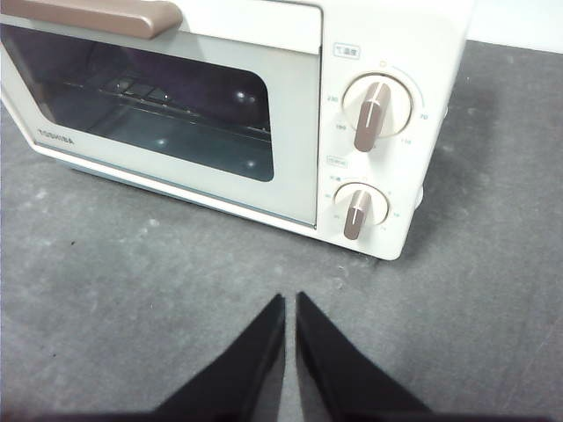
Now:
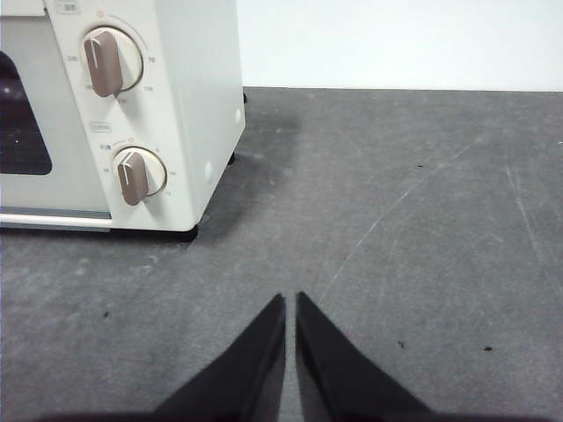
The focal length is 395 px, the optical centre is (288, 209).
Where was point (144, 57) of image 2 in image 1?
[415, 112]
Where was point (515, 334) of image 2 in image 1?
out of view
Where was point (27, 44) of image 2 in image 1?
[287, 75]
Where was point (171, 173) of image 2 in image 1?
[394, 214]
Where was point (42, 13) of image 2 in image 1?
[315, 52]
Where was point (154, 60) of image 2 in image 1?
[426, 117]
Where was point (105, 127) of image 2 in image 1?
[341, 163]
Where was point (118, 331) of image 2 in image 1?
hidden
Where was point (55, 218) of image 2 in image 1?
[261, 215]
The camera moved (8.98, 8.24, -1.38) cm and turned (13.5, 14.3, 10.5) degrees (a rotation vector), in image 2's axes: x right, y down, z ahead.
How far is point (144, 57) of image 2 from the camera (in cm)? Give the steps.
Match in image 1: (415, 112)
Lens distortion: small
Corrected for the turn = (415, 112) rotated by (-13.5, -14.3, -10.5) degrees = (300, 198)
Parallax in x = 300 - 144 = 156 px
Pixels from centre = 300 - 288 = 12 px
Depth = (focal length · move right - pixels from centre · move ahead) / parallax = (395 · 8.98 - 12 · (-1.38)) / 156 = (3547.1 - (-16.56)) / 156 = 3563.66 / 156 = 22.8 cm
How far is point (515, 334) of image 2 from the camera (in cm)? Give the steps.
Match in image 1: out of view, so can't triangulate
Depth by eye ≈ 25.6 cm
